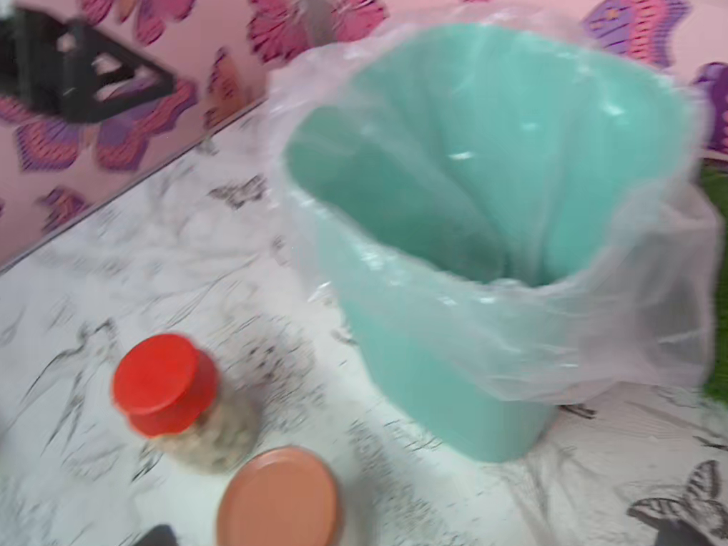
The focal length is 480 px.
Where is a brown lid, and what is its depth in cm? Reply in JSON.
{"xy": [279, 526], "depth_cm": 31.2}
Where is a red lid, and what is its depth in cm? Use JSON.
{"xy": [164, 373], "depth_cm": 36.1}
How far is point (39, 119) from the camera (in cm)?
63.8
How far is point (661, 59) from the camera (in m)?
0.537
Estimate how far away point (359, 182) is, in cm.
34.9
